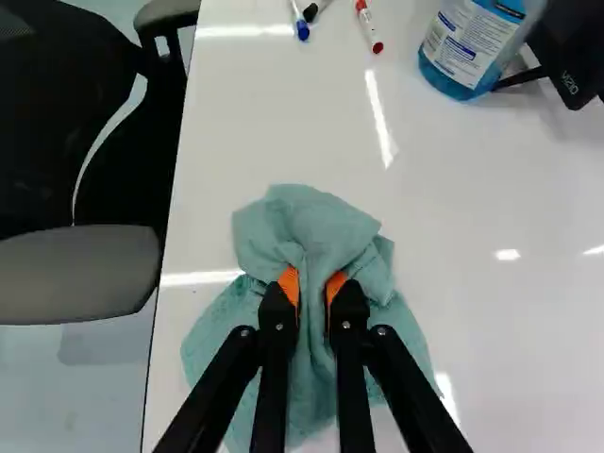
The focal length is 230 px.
* **the surface at (454, 102) distance to camera:** 30.0 centimetres
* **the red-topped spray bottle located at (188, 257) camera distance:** Not in this picture
* **closest between the surface at (559, 58) and the blue marker:** The surface at (559, 58)
* **Euclidean distance the surface at (214, 109) to the blue spray bottle located at (468, 46):** 31.4 centimetres
* **measured distance the surface at (245, 143) to the surface at (367, 264):** 20.7 centimetres
* **pixel of the white table:** (282, 124)
